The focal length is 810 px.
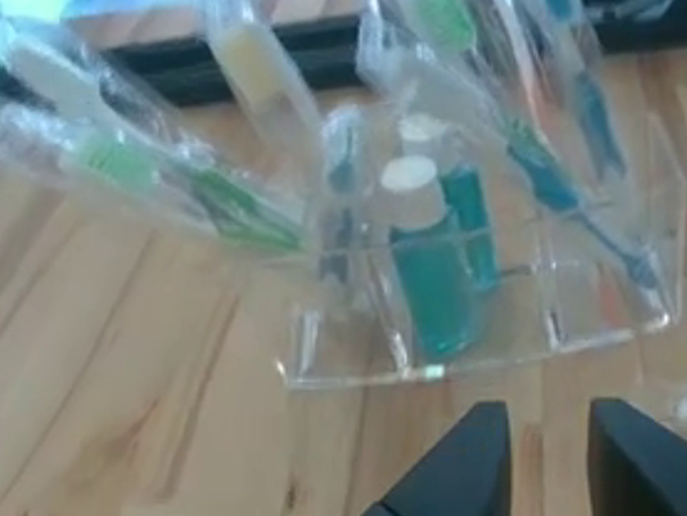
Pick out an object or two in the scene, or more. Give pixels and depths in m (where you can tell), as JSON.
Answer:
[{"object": "tube", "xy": [430, 249], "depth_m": 0.319}, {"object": "clear holder", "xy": [489, 298]}]

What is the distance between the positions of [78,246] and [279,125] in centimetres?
28.4

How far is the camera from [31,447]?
39.2 cm

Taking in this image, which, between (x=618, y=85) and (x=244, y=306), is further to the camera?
(x=618, y=85)

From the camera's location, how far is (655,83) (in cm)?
48.1

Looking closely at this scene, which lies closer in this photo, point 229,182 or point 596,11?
point 229,182

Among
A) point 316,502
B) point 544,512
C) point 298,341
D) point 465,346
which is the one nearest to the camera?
point 544,512

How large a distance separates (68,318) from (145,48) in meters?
0.28

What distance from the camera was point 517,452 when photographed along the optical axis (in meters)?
0.31

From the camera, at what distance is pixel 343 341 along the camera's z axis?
38.8 cm

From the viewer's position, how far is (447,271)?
12.91 inches

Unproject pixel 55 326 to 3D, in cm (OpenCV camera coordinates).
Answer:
(-15.0, 3.7, 45.6)

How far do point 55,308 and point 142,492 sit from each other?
0.494 feet

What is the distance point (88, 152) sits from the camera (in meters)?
0.28

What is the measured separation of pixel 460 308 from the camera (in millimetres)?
342

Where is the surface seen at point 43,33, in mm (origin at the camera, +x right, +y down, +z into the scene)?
(-95, -72, 281)

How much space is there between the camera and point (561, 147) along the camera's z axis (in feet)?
0.90

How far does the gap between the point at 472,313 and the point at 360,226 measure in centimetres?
7.6
